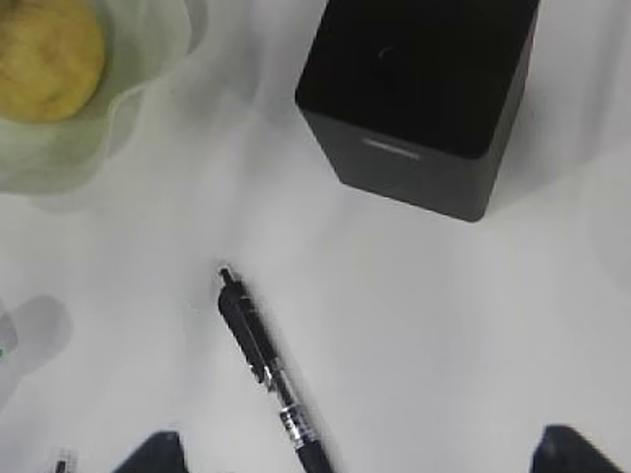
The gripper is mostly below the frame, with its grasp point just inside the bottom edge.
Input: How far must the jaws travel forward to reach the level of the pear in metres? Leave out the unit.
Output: 0.285
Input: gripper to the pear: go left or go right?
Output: left
